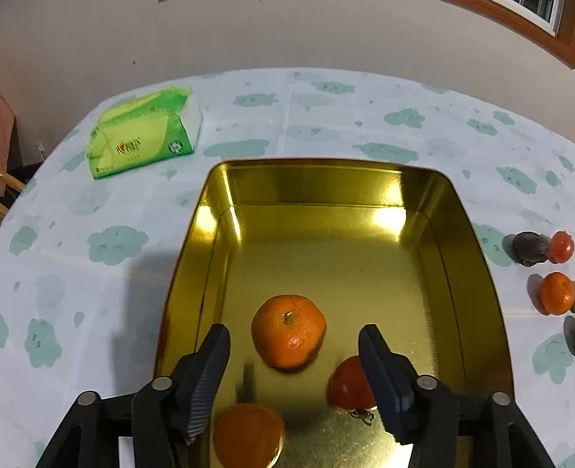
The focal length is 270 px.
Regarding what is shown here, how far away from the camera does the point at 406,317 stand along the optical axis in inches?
6.42

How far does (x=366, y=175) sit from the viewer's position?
0.191m

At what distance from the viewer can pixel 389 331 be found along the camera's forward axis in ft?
0.518

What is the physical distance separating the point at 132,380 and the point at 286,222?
0.163m

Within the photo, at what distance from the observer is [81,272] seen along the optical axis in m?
0.193

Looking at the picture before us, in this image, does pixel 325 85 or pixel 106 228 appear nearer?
pixel 106 228

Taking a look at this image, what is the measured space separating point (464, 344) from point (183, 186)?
10.51 inches

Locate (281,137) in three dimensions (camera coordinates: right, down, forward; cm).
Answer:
(-0.7, -10.7, 28.9)

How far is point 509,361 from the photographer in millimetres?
92

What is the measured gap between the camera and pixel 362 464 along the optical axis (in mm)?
108

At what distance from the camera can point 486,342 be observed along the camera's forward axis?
0.381 feet

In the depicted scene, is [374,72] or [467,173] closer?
[467,173]

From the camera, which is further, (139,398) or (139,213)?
(139,213)

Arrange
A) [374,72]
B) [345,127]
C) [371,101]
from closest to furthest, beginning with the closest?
1. [345,127]
2. [371,101]
3. [374,72]

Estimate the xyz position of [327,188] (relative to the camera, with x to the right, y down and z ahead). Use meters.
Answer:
(0.030, -0.034, 0.203)

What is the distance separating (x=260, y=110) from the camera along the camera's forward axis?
333 mm

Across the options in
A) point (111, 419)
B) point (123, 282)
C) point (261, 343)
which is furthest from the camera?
point (123, 282)

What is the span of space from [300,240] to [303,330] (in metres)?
0.083

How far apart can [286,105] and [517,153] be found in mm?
358

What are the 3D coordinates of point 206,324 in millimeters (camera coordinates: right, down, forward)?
(-52, 57, 163)

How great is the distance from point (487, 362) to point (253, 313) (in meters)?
0.150

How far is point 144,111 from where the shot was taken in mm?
238

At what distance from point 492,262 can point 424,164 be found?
0.127 m
